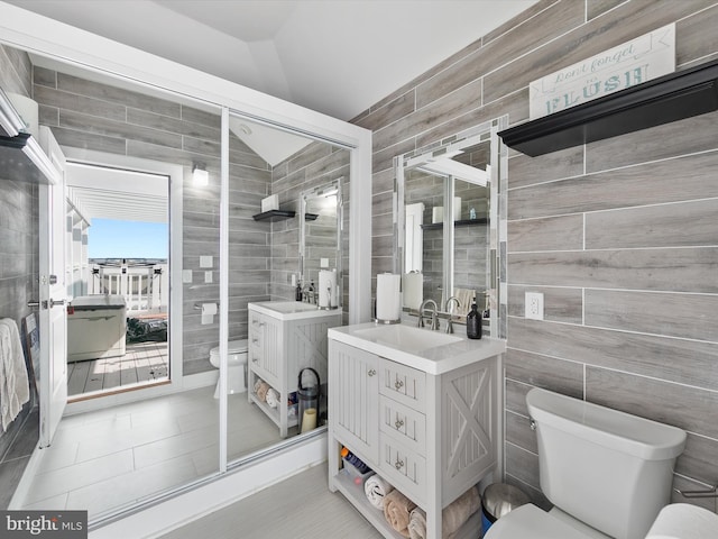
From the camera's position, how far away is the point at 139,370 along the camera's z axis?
1.76 meters

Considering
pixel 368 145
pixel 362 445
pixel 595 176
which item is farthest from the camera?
pixel 368 145

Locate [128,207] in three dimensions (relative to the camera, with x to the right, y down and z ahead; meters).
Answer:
(-1.20, -0.32, 1.70)

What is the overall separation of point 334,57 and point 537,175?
5.27 feet

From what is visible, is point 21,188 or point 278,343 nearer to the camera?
point 21,188

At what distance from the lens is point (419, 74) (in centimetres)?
211

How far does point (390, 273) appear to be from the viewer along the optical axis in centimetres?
234

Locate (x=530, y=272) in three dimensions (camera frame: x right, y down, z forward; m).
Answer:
(0.82, 0.01, 1.56)

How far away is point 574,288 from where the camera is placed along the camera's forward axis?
1407 millimetres

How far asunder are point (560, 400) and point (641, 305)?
0.48 meters

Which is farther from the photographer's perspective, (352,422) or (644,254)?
(352,422)

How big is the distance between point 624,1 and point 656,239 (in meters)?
0.94

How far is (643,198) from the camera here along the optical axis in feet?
4.01

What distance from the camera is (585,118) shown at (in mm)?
1131

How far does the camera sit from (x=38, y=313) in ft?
4.68

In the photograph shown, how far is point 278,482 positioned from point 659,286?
7.10ft

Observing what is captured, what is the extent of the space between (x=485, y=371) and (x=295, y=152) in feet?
5.93

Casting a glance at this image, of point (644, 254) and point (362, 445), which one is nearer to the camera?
point (644, 254)

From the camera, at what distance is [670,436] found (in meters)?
1.05

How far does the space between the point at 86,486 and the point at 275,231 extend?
1.61 meters

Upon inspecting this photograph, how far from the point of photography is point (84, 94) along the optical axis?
4.99 feet

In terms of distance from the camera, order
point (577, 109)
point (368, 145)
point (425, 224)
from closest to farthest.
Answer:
point (577, 109) < point (425, 224) < point (368, 145)

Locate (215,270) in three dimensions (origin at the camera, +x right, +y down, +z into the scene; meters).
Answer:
(-0.83, 0.00, 1.88)
